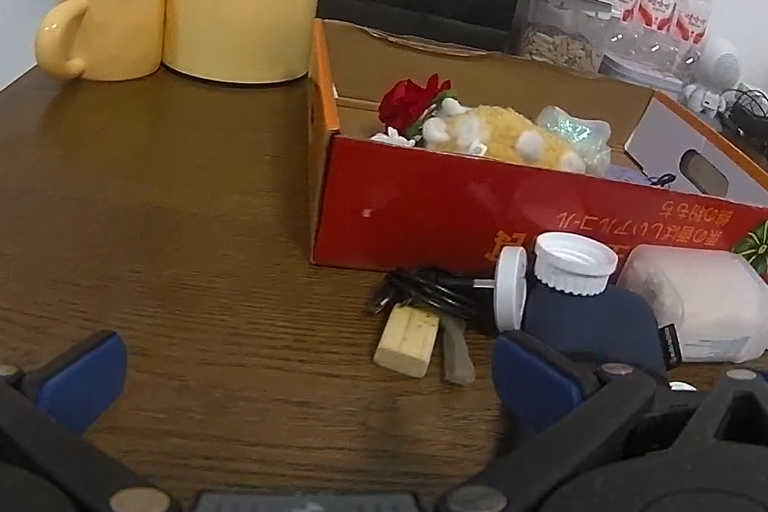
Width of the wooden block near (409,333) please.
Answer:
Approximately 2.2 cm
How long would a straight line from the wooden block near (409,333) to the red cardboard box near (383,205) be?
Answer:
Approximately 6.0 cm
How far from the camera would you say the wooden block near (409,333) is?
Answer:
Approximately 22.9 cm
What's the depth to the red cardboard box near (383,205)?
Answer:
Approximately 25.8 cm
